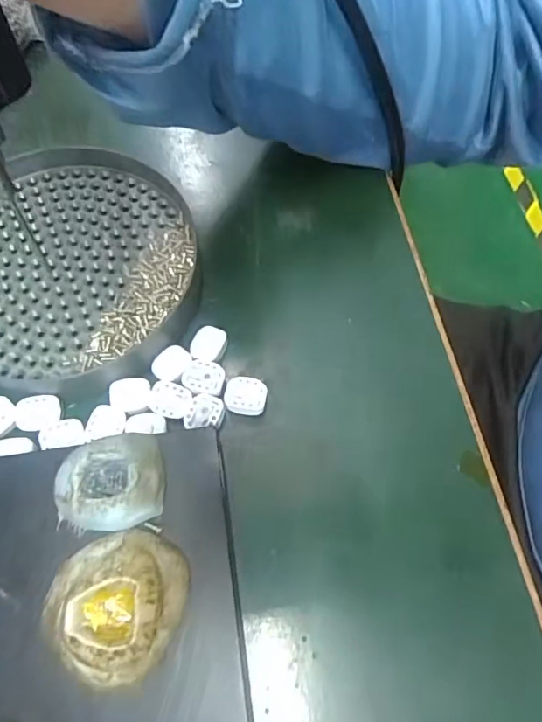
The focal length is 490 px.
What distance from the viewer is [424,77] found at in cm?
20.9

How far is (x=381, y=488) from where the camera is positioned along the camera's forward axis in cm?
37.6

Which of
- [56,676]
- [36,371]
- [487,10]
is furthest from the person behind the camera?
[487,10]

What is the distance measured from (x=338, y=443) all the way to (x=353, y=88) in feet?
0.890

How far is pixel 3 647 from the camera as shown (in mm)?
148

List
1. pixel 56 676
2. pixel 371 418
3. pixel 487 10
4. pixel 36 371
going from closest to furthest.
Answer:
pixel 56 676 < pixel 36 371 < pixel 487 10 < pixel 371 418

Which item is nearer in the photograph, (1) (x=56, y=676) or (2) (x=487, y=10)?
(1) (x=56, y=676)

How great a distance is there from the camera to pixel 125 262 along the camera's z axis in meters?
0.215

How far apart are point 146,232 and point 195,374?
2.84 inches

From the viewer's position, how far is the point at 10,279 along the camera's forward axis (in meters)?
0.211

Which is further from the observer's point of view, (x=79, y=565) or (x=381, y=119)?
(x=381, y=119)

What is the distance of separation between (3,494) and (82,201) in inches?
5.30

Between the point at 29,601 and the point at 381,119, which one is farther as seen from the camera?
the point at 381,119

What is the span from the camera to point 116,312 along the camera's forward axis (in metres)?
0.202

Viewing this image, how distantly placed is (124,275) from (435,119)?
0.159m

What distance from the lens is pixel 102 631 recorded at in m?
0.142

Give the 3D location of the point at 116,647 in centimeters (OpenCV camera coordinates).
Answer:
(-4.3, 8.0, 13.7)

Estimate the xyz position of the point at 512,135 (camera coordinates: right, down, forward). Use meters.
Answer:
(0.124, -0.115, 0.251)

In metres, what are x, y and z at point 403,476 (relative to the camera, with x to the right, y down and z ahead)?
(0.102, 0.090, 0.380)

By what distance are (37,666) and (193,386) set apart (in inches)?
4.02

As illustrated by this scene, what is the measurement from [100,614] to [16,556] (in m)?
0.037

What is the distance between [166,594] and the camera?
0.149 meters

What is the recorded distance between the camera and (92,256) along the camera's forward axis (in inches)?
8.52
